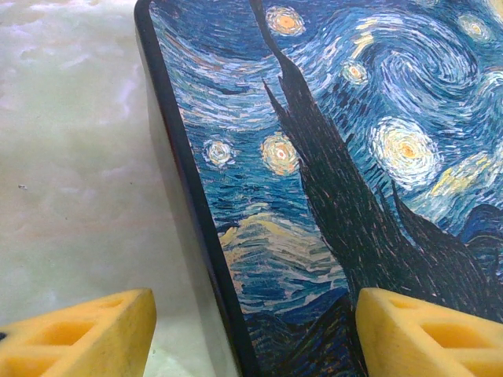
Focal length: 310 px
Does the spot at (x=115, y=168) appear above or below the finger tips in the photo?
Above.

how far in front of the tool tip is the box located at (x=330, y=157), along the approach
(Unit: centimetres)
About 3.2 centimetres.

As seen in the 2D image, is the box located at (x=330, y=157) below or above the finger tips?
Above.

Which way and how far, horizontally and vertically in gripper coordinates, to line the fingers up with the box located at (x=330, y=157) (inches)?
Right 1.0 inches / up 1.1 inches.

